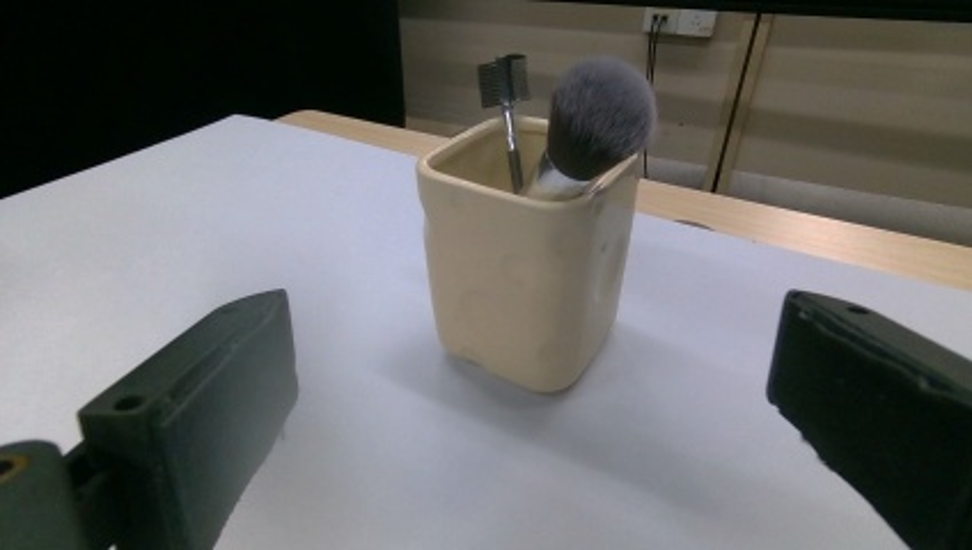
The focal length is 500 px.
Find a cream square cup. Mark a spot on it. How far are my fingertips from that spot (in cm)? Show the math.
Where the fingertips would meet: at (524, 303), depth ≈ 11.2 cm
Cream square cup: at (523, 255), depth ≈ 19.4 cm
Forward = object depth − fingertip depth = 19.4 − 11.2 = 8.2 cm
Right of the fingertips ≈ 0.6 cm
Down from the fingertips ≈ -1.4 cm
Distance = √(forward² + right² + down²) = √(8.2² + 0.6² + (-1.4)²) = 8.3 cm
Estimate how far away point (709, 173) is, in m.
1.397
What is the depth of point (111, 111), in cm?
78.1
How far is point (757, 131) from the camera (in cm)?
127.5
